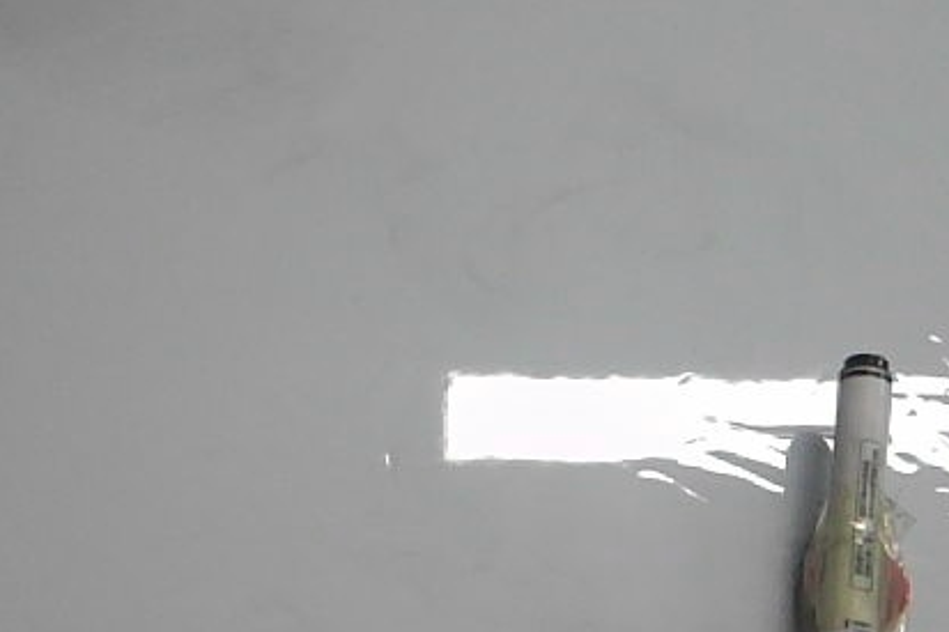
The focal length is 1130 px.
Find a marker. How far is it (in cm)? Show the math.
Pixel: (849, 561)
Edge pixels: (815, 601), (882, 602)
Apparent size = √((882 − 815)² + (602 − 601)²) = 67 px
True size ≈ 1.7 cm
Depth = focal length × true size ÷ apparent size = 1130 × 1.7 ÷ 67 = 28.7 cm
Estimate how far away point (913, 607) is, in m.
0.33
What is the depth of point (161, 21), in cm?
38.0
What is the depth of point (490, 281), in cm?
35.8
